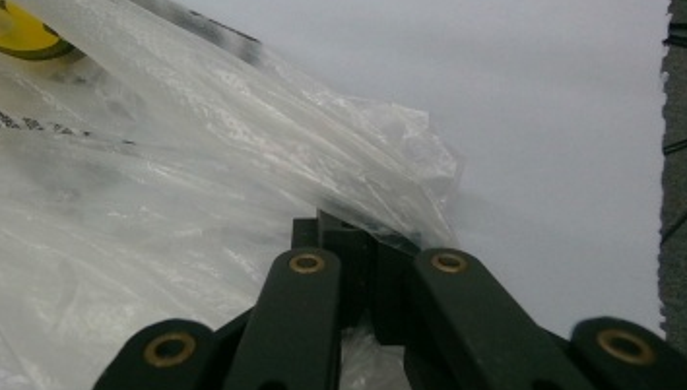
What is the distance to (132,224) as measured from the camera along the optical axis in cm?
11.1

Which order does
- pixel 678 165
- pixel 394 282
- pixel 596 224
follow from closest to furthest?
pixel 394 282
pixel 596 224
pixel 678 165

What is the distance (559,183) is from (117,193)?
122 millimetres

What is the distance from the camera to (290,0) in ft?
0.51

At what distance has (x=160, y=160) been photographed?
121mm

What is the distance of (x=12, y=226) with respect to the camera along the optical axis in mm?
112

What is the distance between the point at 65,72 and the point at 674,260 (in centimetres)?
102.9

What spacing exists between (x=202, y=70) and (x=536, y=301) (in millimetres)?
113

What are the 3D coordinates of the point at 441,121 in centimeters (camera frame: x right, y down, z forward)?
(2.7, -2.0, 11.7)

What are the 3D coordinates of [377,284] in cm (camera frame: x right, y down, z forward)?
(0.7, 1.7, 8.3)

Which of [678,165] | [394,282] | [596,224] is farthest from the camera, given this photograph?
[678,165]

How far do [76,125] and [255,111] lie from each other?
0.06 metres

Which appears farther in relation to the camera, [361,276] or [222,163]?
[222,163]

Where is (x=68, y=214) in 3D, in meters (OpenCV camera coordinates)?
(-0.075, 0.005, 0.112)

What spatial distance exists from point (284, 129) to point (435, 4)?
7.3cm

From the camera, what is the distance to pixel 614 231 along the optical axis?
0.355ft

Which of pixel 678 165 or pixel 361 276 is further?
pixel 678 165

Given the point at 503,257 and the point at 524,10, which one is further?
the point at 524,10

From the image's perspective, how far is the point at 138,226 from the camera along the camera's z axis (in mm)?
111

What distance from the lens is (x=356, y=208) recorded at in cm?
9.7

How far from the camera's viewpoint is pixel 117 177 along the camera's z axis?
0.388ft

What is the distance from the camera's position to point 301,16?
5.91 inches

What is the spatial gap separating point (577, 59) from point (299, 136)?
0.290ft
